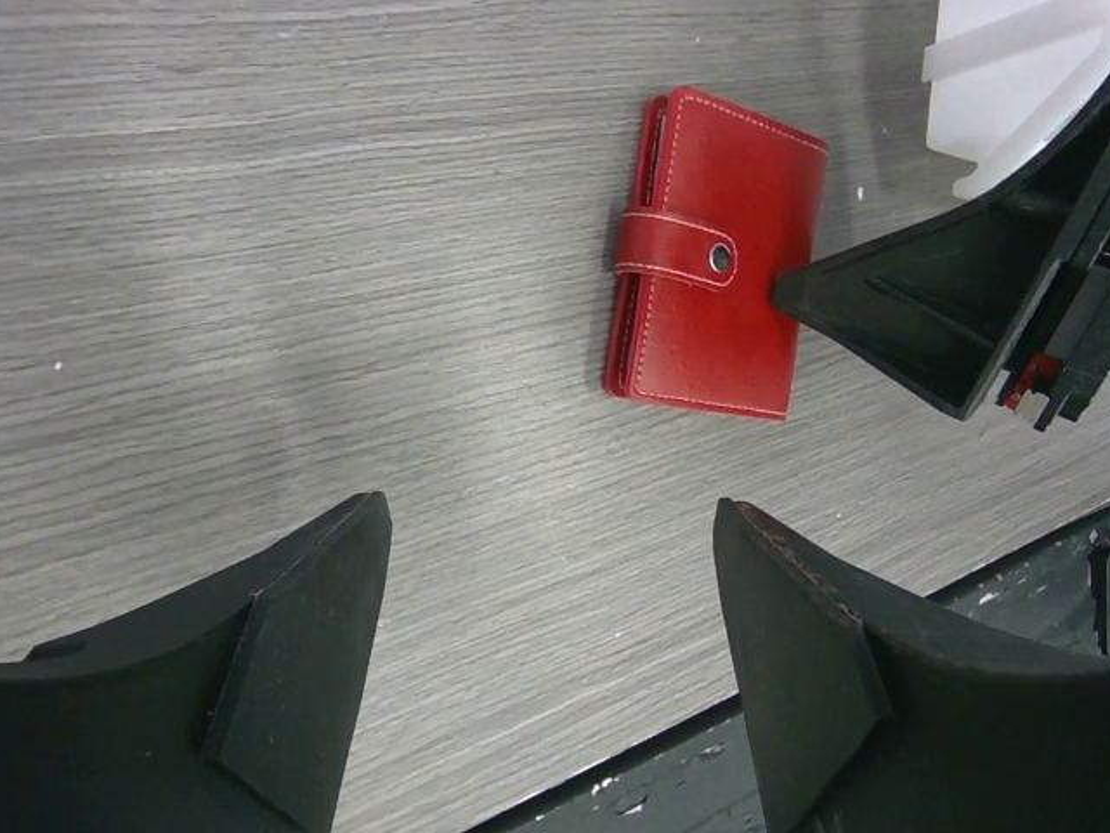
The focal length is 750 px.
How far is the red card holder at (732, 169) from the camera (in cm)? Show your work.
True size ≈ 10.4 cm
Edges: (690, 409), (737, 107)
Apparent size = √((737 - 690)² + (409 - 107)²) = 306 px
Depth = focal length × true size / apparent size = 750 × 10.4 / 306 = 25.5 cm
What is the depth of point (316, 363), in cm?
21.6
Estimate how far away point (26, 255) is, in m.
0.181
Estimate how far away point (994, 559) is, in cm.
38.1
